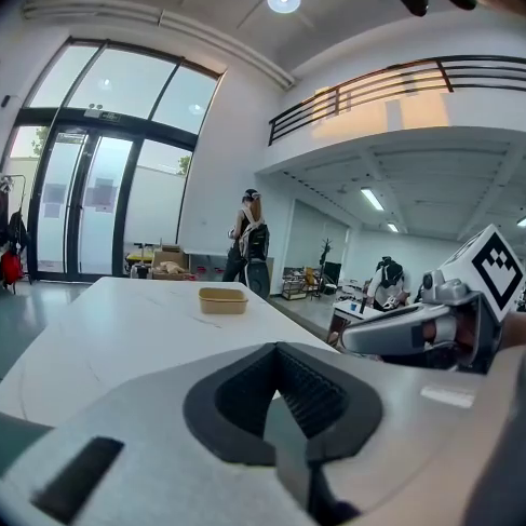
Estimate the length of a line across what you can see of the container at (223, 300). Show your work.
True size ~ 15.5 cm
Edges: (198, 300), (247, 302)
Size in the image = sqrt((247 - 198)**2 + (302 - 300)**2) = 49 px
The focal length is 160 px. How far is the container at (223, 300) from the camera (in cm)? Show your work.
Depth = focal length * true size / size in the image = 160 * 15.5 / 49 = 50.6 cm
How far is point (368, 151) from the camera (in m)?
1.86
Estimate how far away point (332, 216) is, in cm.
499.7
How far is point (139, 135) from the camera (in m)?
1.83
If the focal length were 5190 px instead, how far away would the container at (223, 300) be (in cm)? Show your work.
Depth = focal length * true size / size in the image = 5190 * 15.5 / 49 = 1641.7 cm
